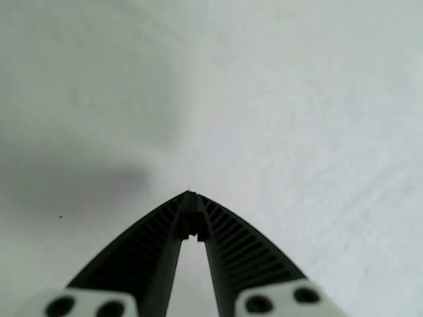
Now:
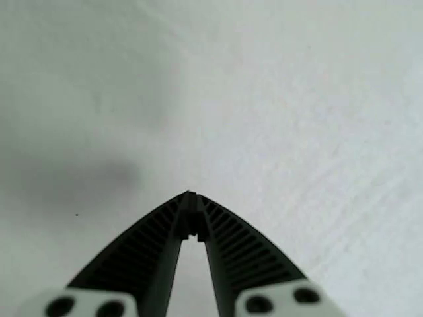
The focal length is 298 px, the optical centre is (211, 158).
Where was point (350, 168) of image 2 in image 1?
[350, 165]
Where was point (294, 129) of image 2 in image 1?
[292, 126]
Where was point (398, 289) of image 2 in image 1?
[398, 287]
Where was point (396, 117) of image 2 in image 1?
[397, 112]
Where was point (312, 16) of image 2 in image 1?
out of view
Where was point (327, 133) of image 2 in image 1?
[326, 129]
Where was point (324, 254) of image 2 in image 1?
[323, 253]
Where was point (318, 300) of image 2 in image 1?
on the gripper
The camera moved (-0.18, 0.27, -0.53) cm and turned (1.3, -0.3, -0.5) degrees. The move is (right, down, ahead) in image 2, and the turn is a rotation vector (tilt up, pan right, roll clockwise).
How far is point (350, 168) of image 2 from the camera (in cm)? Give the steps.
Match in image 1: (350, 165)
Lens distortion: small
Corrected for the turn = (350, 165) rotated by (-1.3, 0.3, 0.5) degrees = (352, 173)
Parallax in y = 173 - 168 = 5 px, too small to triangulate
Depth ≈ 15.5 cm
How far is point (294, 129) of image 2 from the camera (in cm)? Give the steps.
Match in image 1: (292, 126)
Lens distortion: small
Corrected for the turn = (292, 126) rotated by (-1.3, 0.3, 0.5) degrees = (294, 133)
Parallax in y = 133 - 129 = 4 px, too small to triangulate
Depth ≈ 14.7 cm
